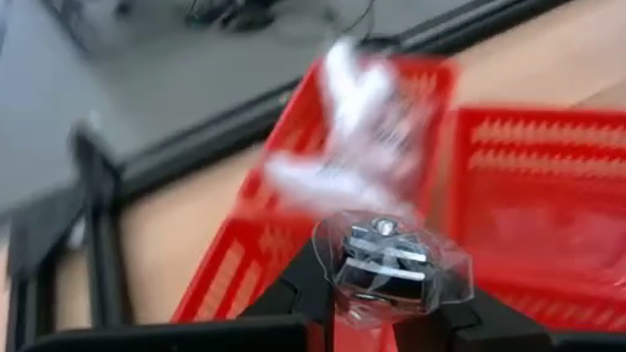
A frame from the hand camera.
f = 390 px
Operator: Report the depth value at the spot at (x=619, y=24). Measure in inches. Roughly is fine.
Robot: 14
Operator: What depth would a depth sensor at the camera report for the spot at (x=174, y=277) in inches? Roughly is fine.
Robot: 11
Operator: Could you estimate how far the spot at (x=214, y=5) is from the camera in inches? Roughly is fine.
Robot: 96
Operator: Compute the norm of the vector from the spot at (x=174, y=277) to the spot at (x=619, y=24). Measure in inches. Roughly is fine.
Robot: 18
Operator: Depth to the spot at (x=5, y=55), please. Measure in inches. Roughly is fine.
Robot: 104
